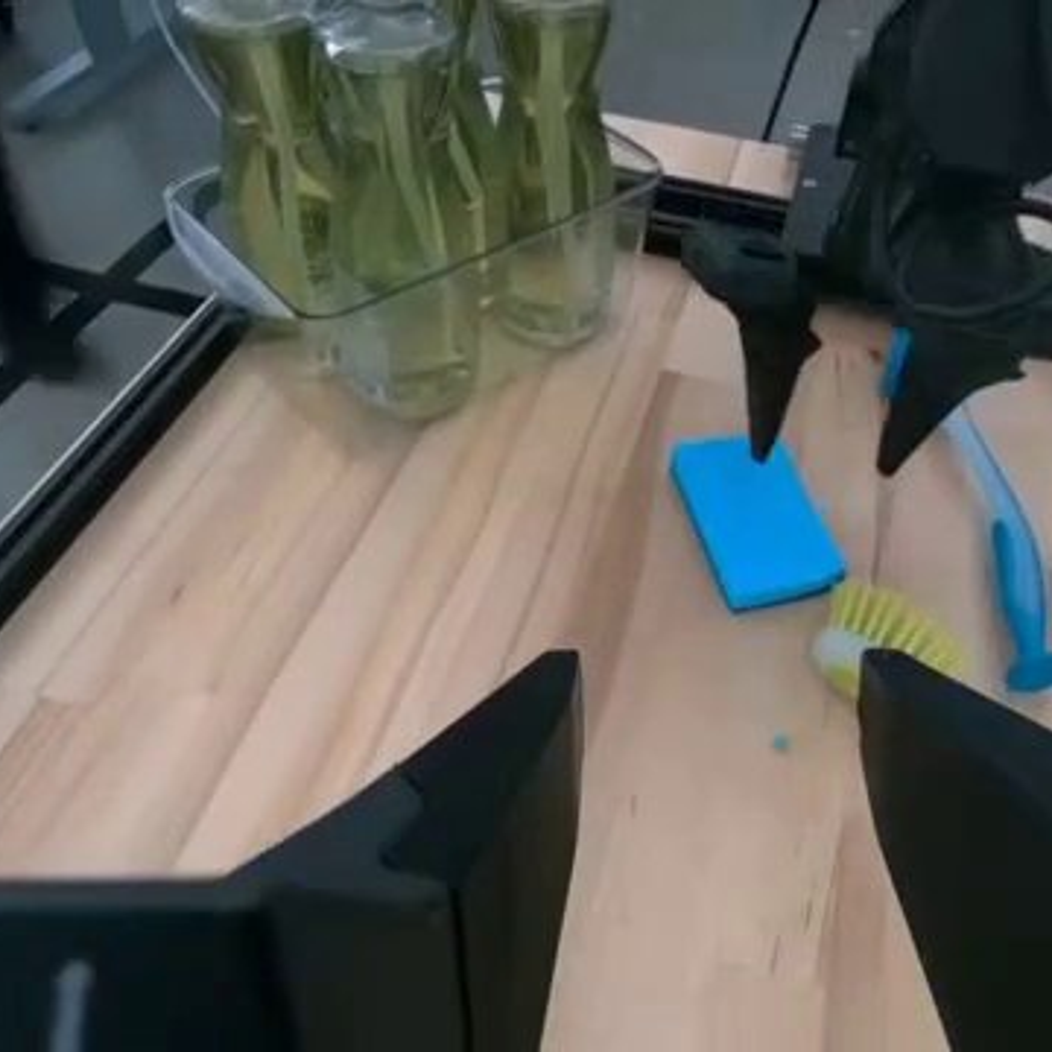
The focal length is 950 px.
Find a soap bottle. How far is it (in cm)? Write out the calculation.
Position in the image: (547, 281)
Endpoints: (499, 174), (613, 173)
Apparent size = √((613 − 499)² + (174 − 173)²) = 114 px
Physical size ≈ 6.3 cm
Distance from the camera = focal length × physical size / apparent size = 950 × 6.3 / 114 = 52.5 cm
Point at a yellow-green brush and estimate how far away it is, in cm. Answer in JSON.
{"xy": [878, 623], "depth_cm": 42.7}
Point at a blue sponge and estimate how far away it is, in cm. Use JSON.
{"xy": [772, 553], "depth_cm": 47.0}
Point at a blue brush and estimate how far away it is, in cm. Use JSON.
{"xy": [1038, 667], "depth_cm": 43.3}
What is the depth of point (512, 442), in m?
0.528
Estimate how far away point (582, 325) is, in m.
0.567
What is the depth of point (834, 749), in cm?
41.8
